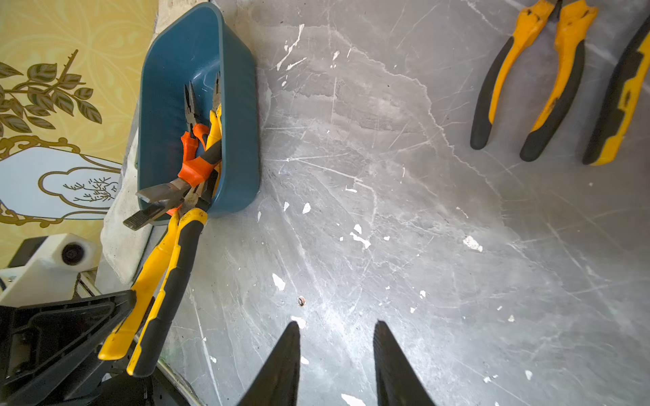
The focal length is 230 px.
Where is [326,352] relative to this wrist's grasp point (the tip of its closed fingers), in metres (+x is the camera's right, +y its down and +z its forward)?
(-0.006, 0.094, 0.144)

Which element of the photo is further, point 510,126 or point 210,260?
point 210,260

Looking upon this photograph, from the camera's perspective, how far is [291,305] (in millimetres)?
261

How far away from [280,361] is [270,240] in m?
0.217

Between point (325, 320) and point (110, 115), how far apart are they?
1.841 feet

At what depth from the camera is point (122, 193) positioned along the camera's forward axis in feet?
1.371

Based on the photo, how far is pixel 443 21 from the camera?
0.217 m

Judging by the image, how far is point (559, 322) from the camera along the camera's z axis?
0.542 feet

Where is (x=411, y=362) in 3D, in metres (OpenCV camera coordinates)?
(0.072, 0.132, 0.204)

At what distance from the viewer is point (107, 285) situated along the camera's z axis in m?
0.436

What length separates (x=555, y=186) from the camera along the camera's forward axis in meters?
0.173

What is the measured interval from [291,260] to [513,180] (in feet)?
0.733

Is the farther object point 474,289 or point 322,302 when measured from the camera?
point 322,302

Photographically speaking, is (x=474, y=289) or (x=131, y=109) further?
(x=131, y=109)

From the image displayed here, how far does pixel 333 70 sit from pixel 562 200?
0.785ft

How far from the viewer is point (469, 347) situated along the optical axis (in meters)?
0.187

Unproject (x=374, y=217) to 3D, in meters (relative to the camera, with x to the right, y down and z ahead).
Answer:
(0.044, 0.012, 0.229)

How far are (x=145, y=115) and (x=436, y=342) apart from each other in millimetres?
429

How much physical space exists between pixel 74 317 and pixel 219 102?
249 mm

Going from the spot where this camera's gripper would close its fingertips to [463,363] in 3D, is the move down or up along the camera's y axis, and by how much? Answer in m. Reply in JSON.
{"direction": "down", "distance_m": 0.072}

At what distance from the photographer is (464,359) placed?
187 mm

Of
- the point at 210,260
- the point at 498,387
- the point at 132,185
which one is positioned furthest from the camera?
the point at 132,185

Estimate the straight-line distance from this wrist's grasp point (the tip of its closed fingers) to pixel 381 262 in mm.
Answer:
136

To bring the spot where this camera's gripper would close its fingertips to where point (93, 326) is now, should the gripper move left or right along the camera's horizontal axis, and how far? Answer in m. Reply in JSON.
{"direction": "left", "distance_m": 0.170}

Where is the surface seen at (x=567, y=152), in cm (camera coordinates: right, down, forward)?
(17.8, -3.6, 17.2)

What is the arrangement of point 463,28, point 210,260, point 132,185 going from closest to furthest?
point 463,28 → point 210,260 → point 132,185

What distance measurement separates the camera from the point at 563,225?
16.9cm
